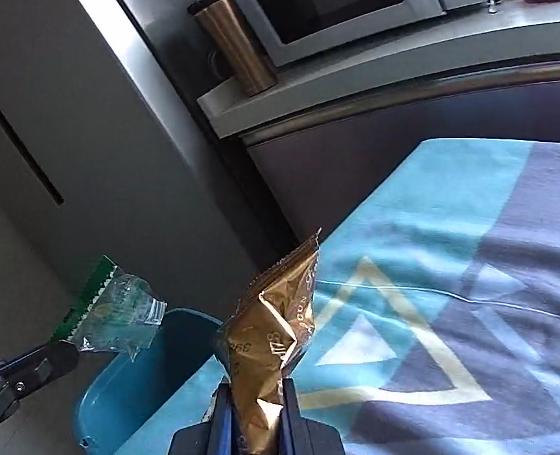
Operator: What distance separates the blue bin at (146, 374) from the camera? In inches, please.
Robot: 17.9 inches
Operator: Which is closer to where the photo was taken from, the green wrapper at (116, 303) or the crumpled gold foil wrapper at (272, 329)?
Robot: the crumpled gold foil wrapper
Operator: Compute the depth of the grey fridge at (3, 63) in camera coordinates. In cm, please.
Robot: 66.7 centimeters
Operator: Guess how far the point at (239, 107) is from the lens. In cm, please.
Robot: 64.2 centimeters
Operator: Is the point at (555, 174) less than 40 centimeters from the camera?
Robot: yep
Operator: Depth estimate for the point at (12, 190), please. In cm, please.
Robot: 100.7 centimeters
